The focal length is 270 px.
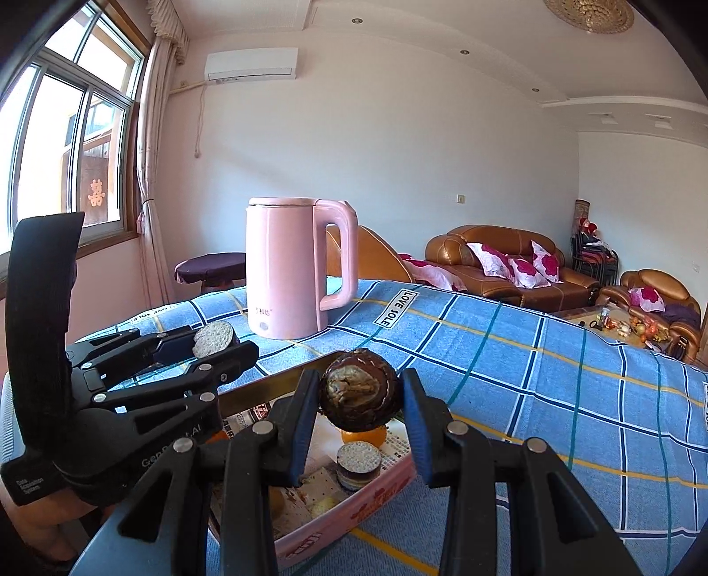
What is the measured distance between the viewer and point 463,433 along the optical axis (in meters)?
0.072

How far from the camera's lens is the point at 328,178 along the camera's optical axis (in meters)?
2.133

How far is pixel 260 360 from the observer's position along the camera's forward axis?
0.345m

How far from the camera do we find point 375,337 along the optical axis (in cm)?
41.0

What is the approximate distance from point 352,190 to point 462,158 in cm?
125.4

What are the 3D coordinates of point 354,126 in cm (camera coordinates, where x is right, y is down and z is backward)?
(-2.6, -156.8, -201.8)

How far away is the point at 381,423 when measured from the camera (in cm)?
10.8

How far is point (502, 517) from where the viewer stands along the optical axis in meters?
0.138

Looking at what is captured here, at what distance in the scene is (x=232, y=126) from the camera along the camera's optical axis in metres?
1.734

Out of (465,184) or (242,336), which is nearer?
(242,336)

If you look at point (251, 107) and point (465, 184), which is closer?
point (251, 107)

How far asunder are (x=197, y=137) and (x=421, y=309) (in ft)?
7.791

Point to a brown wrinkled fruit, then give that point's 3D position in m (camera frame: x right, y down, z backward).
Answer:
[361,390], at (0.002, 0.035, -0.107)

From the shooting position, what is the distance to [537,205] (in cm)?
280.6

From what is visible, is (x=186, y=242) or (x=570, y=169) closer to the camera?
(x=186, y=242)

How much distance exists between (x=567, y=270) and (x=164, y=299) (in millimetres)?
4162

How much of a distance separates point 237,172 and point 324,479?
7.608ft

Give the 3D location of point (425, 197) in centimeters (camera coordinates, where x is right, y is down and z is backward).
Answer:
(65.7, -103.2, -241.6)
